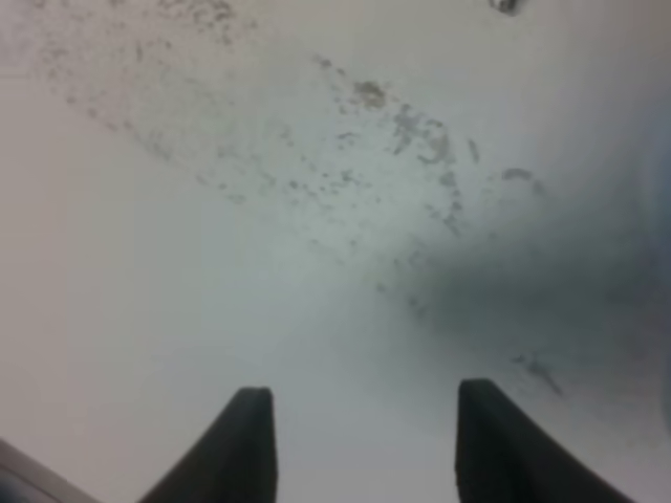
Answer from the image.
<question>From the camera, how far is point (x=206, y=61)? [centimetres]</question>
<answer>21.9 centimetres.</answer>
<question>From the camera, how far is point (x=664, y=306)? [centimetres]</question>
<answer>19.4 centimetres.</answer>
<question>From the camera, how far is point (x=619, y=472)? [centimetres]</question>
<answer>20.3 centimetres.</answer>
